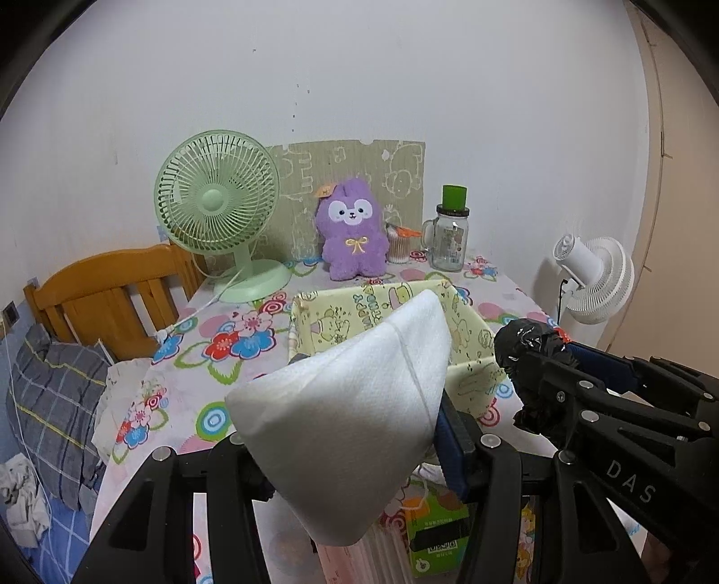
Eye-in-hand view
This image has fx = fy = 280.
(1) In this photo, does pixel 191,191 lie less than 250 millimetres from the point the shot was taken from?
Solution: no
(2) Please estimate how far pixel 164,299 lies from pixel 446,274. A rough figure will do. Write numbers in words.
Solution: seven hundred twenty-eight millimetres
(3) In terms of depth, which comes first from the camera: pixel 164,299 or pixel 388,379?
Solution: pixel 388,379
(4) Work out which of pixel 268,453 and pixel 195,257 is closer to the camera.
Solution: pixel 268,453
(5) Distance of pixel 191,191 relative to pixel 268,453? A rough figure will do. Write numbers in words.
Solution: four hundred twenty-nine millimetres
